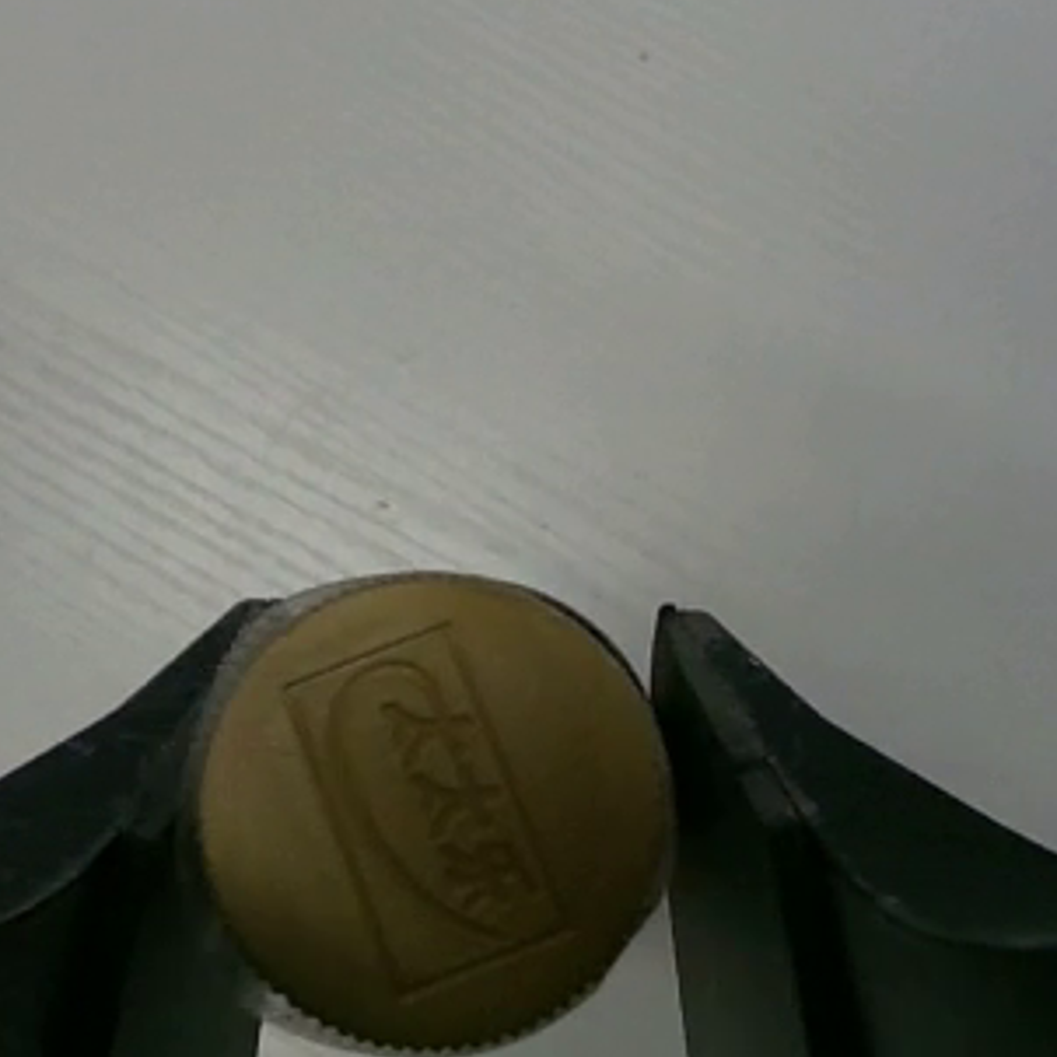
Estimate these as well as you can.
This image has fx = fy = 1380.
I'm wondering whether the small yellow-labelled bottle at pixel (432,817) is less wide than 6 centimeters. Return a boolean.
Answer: True
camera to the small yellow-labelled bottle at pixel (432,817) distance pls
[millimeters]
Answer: Its depth is about 82 millimeters.
